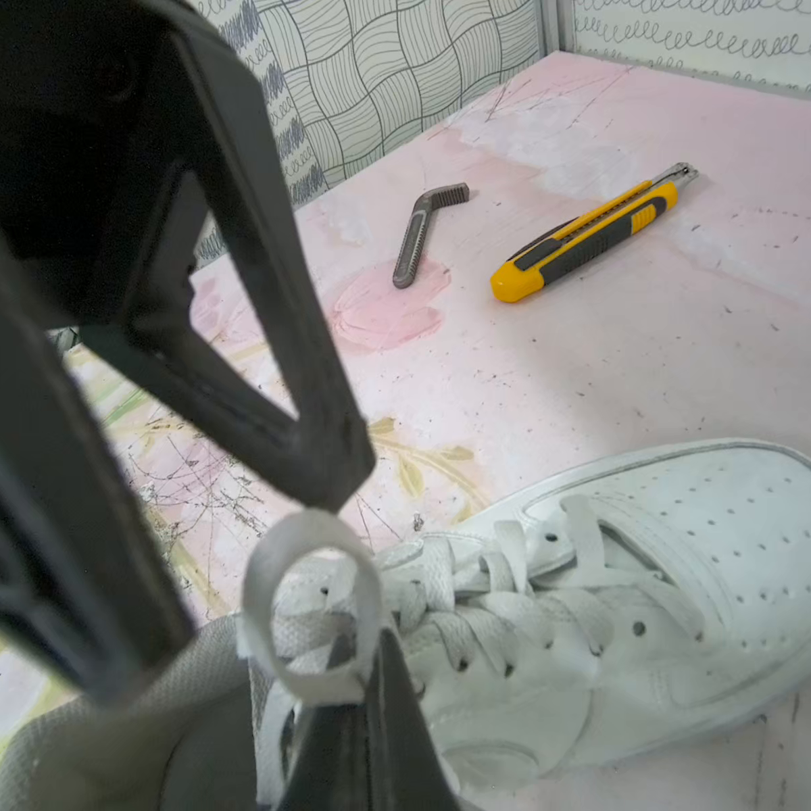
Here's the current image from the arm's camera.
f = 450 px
Prompt: Which way, left or right in the camera view, would the knife at (586, 236) need to slide to close the horizontal gap with the bent key at (412, 244)?
Response: Left

Prompt: In a mirror-image copy of this photo, is the bent key at (412, 244) to the left or right of the knife at (586, 236)?
Response: Right

